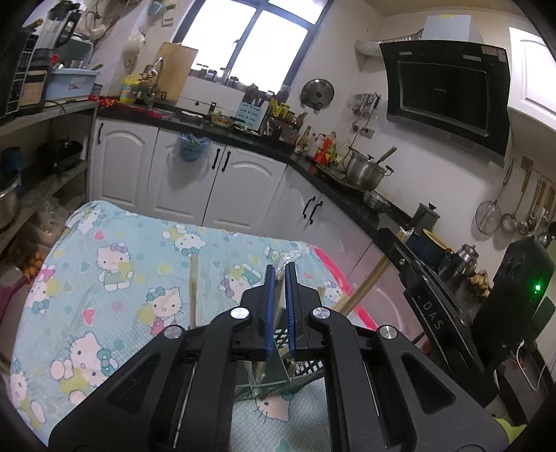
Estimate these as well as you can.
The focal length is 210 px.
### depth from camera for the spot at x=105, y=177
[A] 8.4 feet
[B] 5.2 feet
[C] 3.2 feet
C

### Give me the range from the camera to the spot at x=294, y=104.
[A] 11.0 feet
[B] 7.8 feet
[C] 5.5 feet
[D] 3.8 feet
C

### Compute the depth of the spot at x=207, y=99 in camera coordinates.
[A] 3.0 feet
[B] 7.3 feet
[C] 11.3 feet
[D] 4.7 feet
D

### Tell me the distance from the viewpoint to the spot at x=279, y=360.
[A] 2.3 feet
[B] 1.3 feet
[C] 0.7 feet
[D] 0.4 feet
C

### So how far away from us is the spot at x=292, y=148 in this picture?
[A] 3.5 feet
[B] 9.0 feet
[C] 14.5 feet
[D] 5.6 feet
D

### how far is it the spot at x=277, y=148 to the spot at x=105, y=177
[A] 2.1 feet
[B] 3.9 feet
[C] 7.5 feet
B

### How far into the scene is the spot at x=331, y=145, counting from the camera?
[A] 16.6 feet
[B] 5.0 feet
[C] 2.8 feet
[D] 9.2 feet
B

